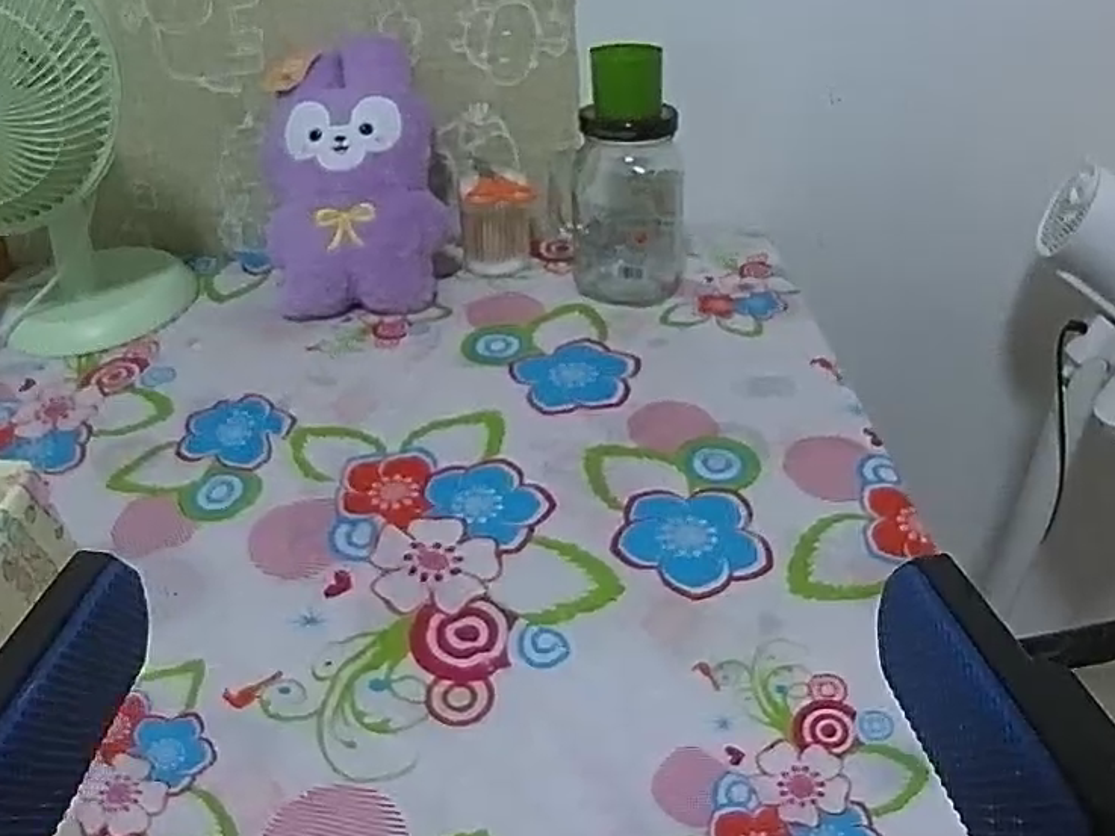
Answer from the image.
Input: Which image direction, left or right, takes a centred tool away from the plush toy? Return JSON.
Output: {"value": "right"}
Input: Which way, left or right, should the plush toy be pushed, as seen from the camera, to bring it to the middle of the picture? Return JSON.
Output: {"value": "right"}
